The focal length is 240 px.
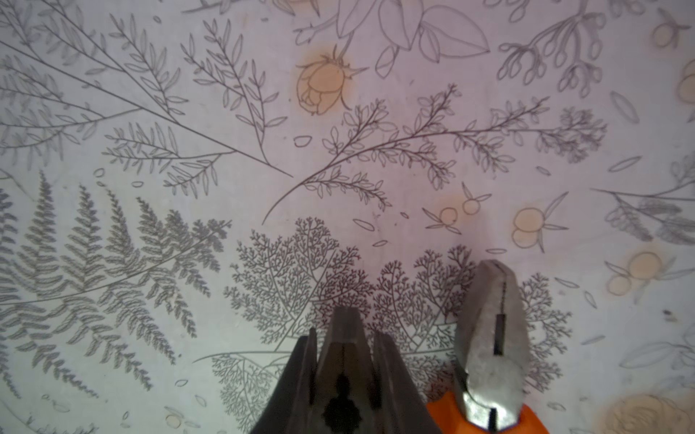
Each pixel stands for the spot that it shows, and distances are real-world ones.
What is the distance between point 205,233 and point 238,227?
0.015 meters

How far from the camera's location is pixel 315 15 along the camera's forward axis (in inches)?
3.43

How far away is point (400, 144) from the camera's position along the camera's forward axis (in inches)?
3.66

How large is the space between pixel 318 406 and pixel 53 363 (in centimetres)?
14.1

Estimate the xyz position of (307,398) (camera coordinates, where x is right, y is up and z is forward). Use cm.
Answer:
(-1.1, -5.4, 7.6)

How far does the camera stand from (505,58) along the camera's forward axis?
0.086 m

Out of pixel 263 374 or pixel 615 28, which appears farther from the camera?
pixel 263 374

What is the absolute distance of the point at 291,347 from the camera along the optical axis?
4.35 inches

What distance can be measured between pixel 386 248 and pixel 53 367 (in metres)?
0.170

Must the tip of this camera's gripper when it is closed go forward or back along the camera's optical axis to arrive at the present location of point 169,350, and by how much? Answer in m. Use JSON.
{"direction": "forward", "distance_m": 0.019}

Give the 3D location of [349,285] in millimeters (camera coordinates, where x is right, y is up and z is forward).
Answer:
(3, -29, 104)

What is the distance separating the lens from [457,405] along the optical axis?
0.315ft

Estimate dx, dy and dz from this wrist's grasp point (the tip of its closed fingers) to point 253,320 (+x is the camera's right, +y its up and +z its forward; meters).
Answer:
(-0.040, 0.006, 0.014)

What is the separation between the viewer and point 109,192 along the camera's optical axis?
103 millimetres

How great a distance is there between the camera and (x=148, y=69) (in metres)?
0.093

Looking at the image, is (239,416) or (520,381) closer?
(520,381)

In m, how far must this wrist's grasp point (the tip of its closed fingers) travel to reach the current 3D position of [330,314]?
0.016

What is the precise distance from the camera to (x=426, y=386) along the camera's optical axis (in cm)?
11.0

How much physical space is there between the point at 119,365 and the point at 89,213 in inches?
2.73

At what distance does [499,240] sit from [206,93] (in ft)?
0.415

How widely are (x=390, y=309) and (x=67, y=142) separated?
149 mm

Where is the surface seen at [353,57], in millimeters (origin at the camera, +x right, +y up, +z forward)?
(4, 53, 89)

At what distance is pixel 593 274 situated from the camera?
98mm

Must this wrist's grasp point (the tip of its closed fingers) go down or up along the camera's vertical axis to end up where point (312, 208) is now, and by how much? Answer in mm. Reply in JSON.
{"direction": "up", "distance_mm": 52}
